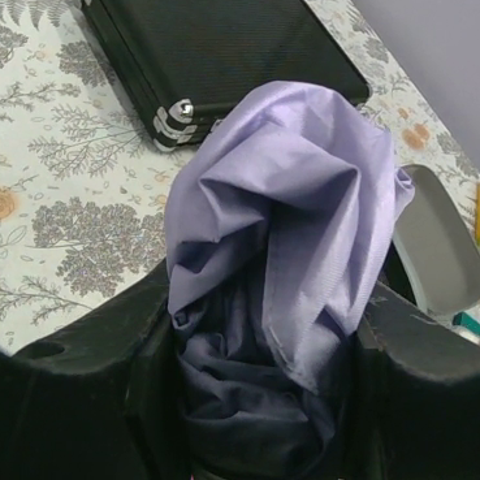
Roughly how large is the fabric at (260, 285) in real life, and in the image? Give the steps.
Actual span ≈ 6.4 cm
Endpoints: (208, 445), (326, 88)
Apparent span = √((326 − 208)² + (445 − 88)²) = 376 px
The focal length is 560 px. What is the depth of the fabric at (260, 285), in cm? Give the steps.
Depth = focal length × actual span / apparent span = 560 × 6.4 / 376 = 9.5 cm
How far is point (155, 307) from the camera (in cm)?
9.3
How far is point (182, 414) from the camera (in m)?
0.10
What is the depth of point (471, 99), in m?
0.89
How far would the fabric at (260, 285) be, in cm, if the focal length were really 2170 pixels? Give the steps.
Depth = focal length × actual span / apparent span = 2170 × 6.4 / 376 = 36.9 cm
